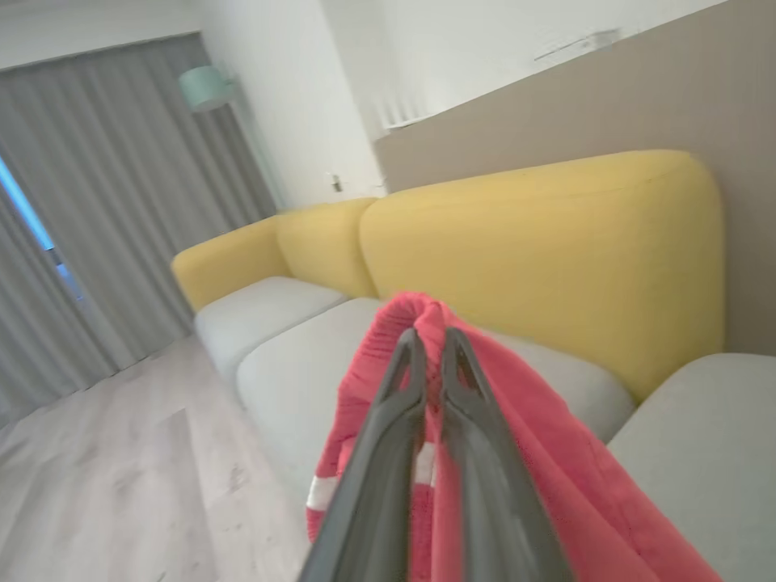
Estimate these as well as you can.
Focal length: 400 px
Operator: Let's figure out how wide the teal lampshade located at (205, 88) is. I need it in meters.
Robot: ~0.31 meters
Operator: Farther one, the teal lampshade located at (205, 88) or the beige wall panel located at (761, 122)?
Robot: the teal lampshade
